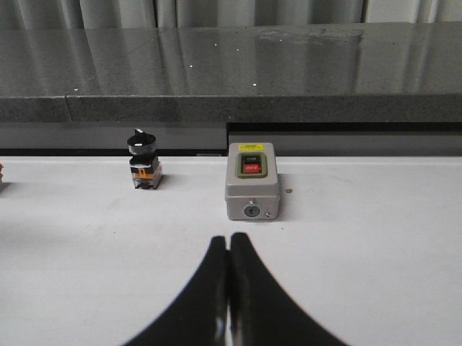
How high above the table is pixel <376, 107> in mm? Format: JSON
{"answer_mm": 79}
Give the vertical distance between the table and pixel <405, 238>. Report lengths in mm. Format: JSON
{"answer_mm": 0}
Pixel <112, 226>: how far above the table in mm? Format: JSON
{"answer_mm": 0}
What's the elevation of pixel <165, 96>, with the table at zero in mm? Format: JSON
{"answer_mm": 95}
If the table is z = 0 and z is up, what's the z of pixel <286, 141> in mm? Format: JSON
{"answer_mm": 21}
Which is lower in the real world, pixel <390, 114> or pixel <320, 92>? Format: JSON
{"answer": "pixel <390, 114>"}
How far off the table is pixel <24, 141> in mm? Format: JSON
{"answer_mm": 22}
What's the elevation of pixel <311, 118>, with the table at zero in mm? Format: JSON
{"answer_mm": 65}
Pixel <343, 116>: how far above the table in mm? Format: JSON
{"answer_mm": 67}
